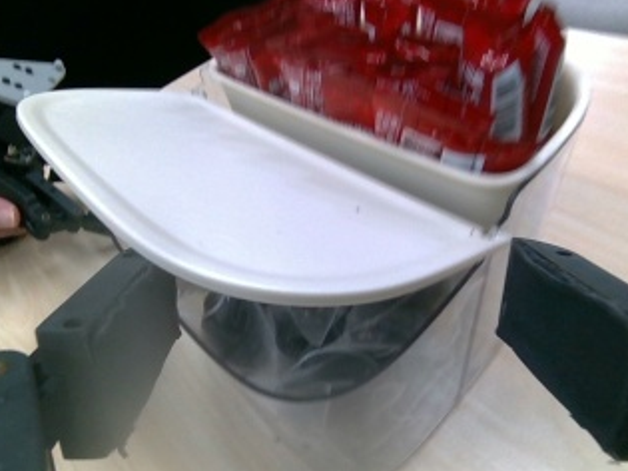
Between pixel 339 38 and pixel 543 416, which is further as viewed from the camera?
pixel 543 416

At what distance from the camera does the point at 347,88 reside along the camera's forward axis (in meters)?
0.147

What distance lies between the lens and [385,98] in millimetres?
137

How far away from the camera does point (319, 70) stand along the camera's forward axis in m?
0.154

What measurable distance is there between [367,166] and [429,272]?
0.064 metres

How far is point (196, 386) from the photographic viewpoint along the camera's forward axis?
0.809 ft

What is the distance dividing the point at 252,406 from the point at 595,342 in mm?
193

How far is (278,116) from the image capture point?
176mm

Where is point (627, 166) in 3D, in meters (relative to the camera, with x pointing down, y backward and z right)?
(-0.046, -0.296, 0.210)

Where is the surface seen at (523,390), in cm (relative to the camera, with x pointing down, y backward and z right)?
(7.5, -21.2, 10.1)

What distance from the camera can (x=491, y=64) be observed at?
0.420 feet

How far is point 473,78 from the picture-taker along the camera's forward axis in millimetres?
134

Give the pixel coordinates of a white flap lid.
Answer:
(228, 190)

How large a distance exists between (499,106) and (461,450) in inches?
6.02

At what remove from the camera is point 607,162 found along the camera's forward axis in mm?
302

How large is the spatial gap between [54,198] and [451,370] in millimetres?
279

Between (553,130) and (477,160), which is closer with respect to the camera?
(477,160)

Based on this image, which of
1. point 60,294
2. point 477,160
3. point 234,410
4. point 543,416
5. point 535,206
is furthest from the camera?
point 60,294
